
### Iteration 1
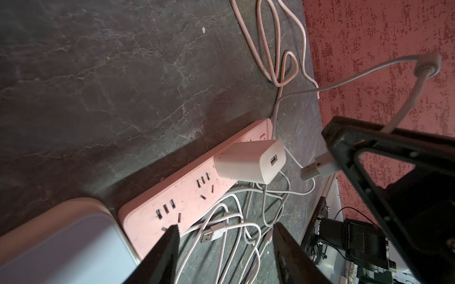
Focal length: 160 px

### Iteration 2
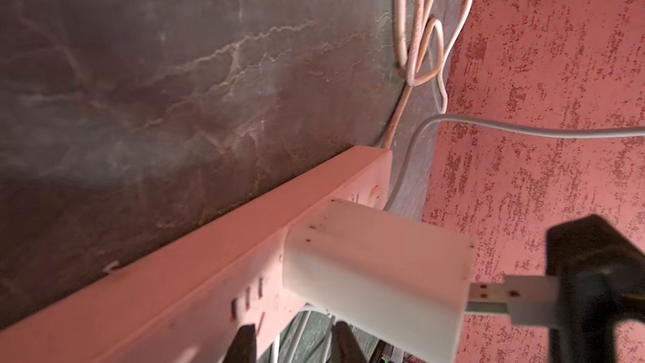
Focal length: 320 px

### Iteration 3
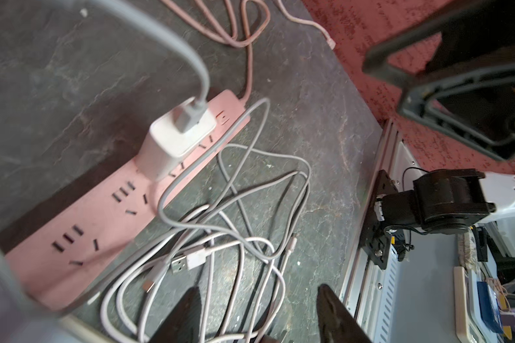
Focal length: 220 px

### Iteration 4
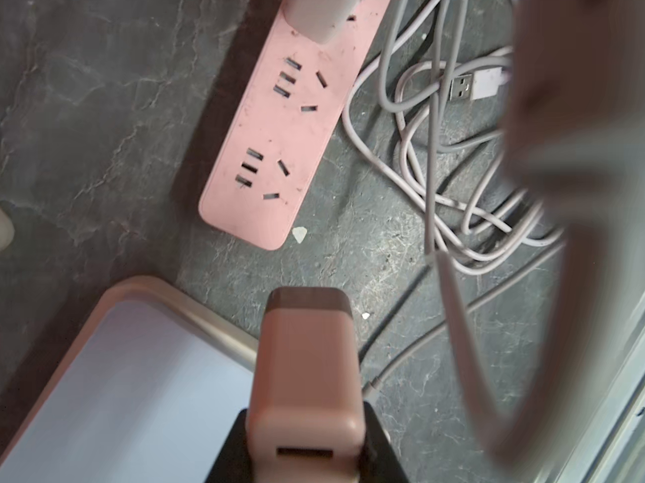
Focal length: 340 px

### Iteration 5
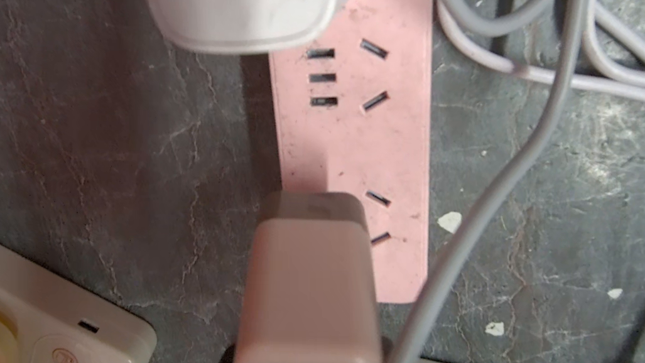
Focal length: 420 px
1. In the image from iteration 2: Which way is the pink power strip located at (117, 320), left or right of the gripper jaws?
left
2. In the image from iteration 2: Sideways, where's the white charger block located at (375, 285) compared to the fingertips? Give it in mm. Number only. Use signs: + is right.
+24
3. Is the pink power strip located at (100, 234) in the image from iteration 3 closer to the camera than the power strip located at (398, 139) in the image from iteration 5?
no
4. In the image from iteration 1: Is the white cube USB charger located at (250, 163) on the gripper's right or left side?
right
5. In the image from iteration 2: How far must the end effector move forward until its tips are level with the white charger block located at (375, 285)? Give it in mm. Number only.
8
